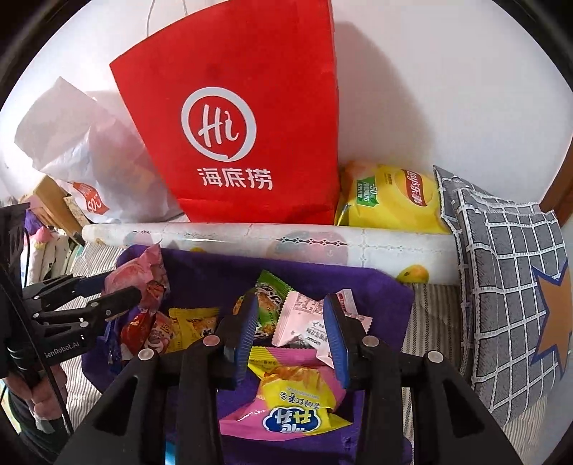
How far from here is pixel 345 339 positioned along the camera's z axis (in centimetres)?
8.2

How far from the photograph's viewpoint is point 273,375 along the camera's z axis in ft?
0.451

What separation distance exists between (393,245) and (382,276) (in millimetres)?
37

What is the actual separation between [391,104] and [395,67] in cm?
5.4

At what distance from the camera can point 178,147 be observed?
209 millimetres

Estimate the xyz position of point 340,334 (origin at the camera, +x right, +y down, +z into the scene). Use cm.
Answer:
(2.1, 3.8, 8.5)

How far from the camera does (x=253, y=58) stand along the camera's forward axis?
0.119 meters

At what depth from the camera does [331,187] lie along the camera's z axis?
0.217 meters

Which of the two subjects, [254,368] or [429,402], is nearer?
[429,402]

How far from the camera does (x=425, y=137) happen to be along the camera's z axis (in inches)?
9.41

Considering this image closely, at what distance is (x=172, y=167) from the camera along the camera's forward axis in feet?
0.779

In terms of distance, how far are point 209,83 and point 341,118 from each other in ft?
0.586

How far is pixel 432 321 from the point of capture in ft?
0.651

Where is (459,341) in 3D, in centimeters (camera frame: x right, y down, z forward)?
(19.0, 11.0, 17.7)

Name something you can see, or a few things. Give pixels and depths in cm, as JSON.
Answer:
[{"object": "purple fabric bin", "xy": [222, 272], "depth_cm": 24.4}, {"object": "red paper bag", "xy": [236, 122], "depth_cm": 17.3}, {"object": "pale pink packet", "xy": [304, 318], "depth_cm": 17.6}, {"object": "green packet", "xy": [270, 297], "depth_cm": 19.7}, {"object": "pink-and-yellow packet", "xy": [290, 404], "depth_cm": 11.7}, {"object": "rolled printed sheet", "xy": [287, 243], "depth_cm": 22.7}]

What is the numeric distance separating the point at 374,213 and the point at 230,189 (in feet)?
0.560

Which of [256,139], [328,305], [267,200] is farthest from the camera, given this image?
[267,200]

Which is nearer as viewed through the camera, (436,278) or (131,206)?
(436,278)
